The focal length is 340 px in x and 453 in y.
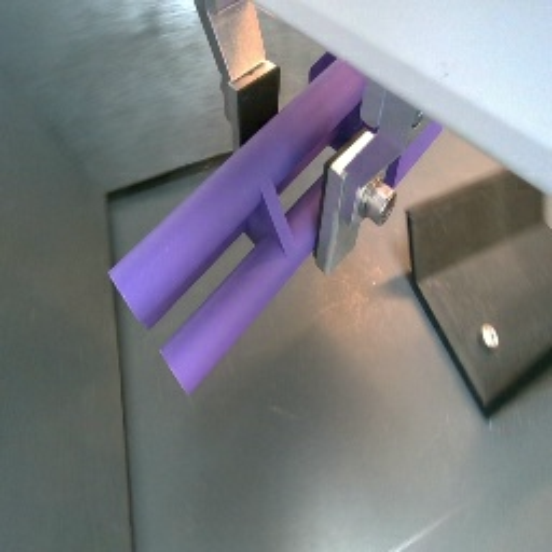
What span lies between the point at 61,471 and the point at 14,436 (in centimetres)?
2.4

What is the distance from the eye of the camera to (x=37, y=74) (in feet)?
0.842

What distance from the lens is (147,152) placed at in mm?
282

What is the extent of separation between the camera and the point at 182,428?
203 mm

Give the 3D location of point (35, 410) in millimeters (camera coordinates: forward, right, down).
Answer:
(165, -116, 49)

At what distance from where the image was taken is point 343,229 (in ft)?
0.370

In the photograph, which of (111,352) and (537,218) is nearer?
(111,352)

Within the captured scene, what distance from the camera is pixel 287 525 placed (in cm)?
18.0

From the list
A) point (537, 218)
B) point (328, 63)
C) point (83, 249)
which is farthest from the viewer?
point (537, 218)

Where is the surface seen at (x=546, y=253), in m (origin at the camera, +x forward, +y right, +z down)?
(0.247, 0.205, -0.014)

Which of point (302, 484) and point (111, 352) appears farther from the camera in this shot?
point (111, 352)

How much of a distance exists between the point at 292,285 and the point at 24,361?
163mm

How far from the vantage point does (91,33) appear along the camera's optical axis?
26.2 centimetres

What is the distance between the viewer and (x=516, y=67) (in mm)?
49

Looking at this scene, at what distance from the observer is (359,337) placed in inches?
8.98

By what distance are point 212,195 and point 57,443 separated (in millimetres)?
133

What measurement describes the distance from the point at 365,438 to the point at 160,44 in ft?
0.889

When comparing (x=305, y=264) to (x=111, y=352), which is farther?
(x=305, y=264)

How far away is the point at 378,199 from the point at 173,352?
0.071 meters

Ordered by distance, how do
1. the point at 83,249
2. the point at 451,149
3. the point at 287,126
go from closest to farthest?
the point at 287,126 → the point at 83,249 → the point at 451,149

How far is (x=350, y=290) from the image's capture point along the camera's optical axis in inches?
9.63

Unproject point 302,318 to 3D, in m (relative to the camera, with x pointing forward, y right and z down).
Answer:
(0.235, 0.023, 0.021)

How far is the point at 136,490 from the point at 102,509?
0.023m
